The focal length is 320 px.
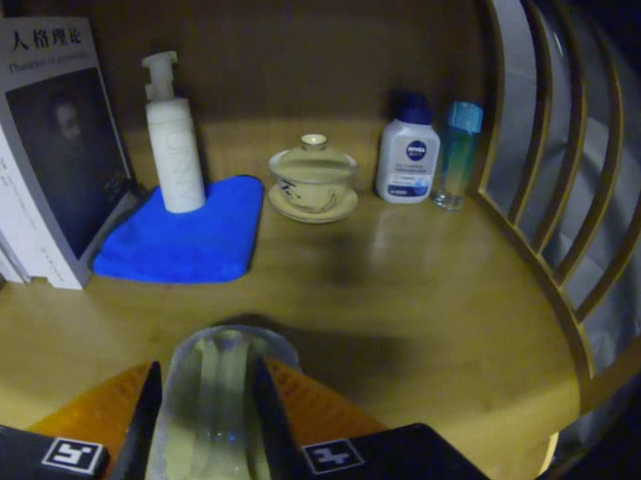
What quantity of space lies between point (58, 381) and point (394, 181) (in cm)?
36.1

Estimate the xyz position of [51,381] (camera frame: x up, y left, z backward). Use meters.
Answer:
(-0.114, 0.168, -0.133)

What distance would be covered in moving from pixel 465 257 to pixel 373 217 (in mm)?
106

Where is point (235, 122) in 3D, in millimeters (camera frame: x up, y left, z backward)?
(140, 80, -299)

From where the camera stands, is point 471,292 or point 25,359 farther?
point 471,292

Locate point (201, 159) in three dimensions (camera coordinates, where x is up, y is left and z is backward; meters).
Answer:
(0.103, 0.127, -0.321)

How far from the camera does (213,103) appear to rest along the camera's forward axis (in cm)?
28.0

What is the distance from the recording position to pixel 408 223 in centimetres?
32.1

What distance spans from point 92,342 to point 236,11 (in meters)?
0.353

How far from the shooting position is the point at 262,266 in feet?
0.837

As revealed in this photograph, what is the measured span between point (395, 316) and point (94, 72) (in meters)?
0.364

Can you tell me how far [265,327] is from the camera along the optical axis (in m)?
0.204

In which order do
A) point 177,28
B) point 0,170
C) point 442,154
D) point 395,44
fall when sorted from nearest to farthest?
point 0,170
point 177,28
point 395,44
point 442,154

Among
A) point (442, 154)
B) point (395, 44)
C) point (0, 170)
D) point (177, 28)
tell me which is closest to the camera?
point (0, 170)

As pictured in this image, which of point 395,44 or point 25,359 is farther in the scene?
point 395,44

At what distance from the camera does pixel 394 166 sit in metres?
0.319

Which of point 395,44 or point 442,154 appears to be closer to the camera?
point 395,44

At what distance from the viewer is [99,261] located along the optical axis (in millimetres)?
218

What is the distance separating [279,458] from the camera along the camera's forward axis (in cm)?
7.3

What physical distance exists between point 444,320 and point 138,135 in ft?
1.166

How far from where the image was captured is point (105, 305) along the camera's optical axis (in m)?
0.199

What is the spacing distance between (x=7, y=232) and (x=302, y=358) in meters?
0.256

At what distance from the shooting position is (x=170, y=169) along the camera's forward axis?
0.269 metres
